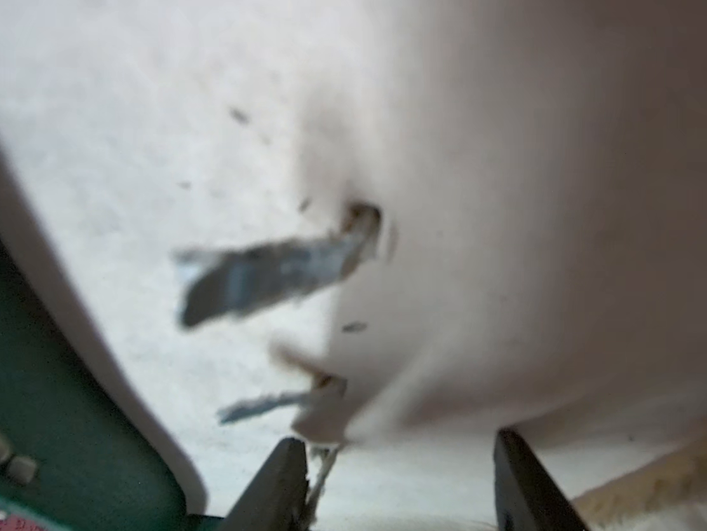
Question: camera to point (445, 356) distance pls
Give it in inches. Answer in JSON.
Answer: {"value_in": 2.7}

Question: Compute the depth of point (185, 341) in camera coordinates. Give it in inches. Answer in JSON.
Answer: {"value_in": 2.9}

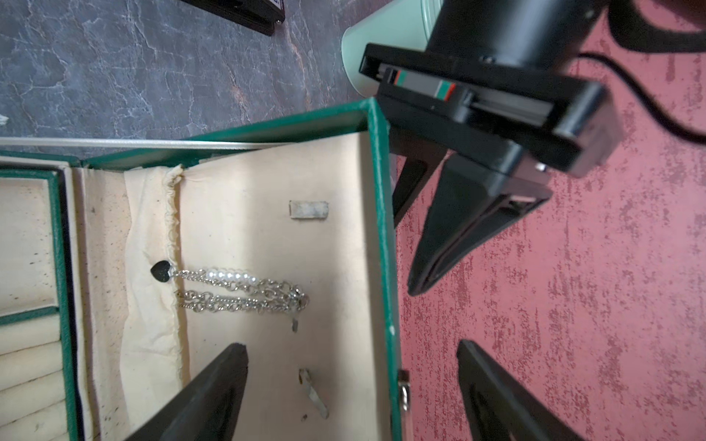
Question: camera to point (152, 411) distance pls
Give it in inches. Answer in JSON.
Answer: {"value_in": 5.4}

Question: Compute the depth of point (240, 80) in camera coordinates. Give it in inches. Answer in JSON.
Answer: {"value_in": 10.4}

